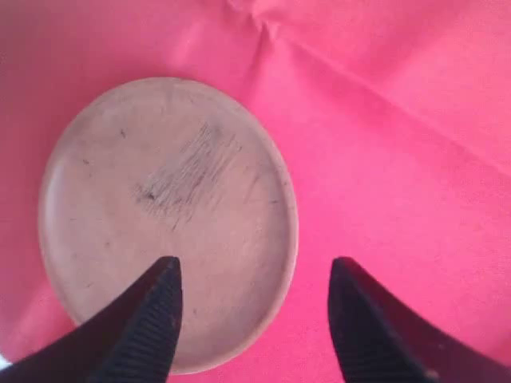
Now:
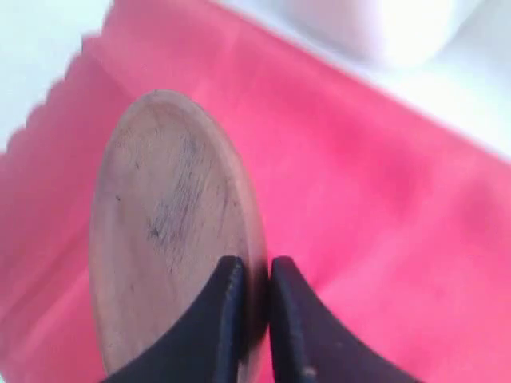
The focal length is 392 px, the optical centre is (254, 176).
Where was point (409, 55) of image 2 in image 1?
out of view
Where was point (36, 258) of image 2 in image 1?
out of view
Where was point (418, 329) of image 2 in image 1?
[366, 13]
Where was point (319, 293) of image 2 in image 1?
[234, 2]
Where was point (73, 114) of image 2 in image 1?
out of view
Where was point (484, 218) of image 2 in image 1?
out of view
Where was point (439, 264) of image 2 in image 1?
out of view
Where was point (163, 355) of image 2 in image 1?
on the gripper
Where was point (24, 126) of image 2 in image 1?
out of view
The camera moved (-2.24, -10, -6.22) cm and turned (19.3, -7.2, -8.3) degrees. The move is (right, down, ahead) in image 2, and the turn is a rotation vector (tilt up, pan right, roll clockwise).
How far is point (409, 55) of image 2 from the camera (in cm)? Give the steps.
Match in image 1: out of view, so can't triangulate
Depth ~ 28.4 cm
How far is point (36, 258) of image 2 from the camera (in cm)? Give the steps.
Match in image 1: out of view, so can't triangulate
Depth ~ 40.3 cm
